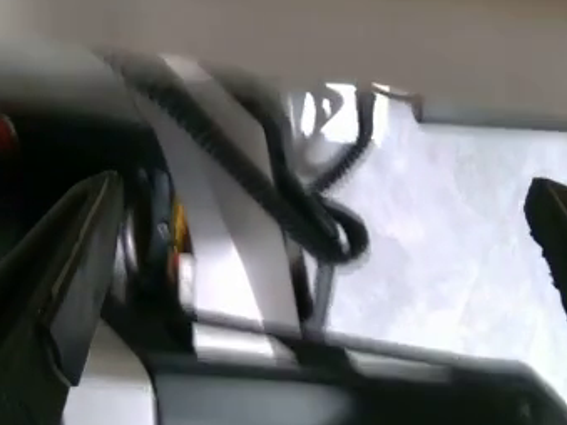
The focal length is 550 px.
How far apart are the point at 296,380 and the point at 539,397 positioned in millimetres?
130

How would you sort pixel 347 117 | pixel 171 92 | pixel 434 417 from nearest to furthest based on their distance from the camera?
pixel 434 417, pixel 171 92, pixel 347 117

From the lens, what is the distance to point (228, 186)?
19.96 inches

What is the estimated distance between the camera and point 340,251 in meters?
0.559

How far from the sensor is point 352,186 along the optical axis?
0.779 meters

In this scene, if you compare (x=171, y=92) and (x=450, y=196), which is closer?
(x=171, y=92)

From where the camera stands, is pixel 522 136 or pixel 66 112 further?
pixel 522 136

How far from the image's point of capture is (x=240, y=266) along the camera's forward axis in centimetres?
55.1

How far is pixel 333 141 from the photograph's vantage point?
2.408 ft

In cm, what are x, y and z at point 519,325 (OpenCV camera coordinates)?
(39.3, 18.9, 91.3)

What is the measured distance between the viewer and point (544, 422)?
289 mm

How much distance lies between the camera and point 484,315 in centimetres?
90.7

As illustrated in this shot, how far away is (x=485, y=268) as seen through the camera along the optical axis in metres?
0.854

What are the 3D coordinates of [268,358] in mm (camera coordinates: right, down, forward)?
(-8, 78, 292)

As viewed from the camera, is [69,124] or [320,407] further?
[69,124]

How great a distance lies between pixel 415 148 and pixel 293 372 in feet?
1.670

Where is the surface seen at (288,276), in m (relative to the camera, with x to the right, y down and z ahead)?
(0.005, 0.068, 0.585)

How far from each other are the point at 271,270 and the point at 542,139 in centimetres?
41.4

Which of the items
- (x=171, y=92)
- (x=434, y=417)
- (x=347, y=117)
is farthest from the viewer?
(x=347, y=117)

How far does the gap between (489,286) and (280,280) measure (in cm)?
44.6

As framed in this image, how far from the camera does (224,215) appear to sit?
1.718 feet

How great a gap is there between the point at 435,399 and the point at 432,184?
51.7 cm

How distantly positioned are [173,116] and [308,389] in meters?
0.268
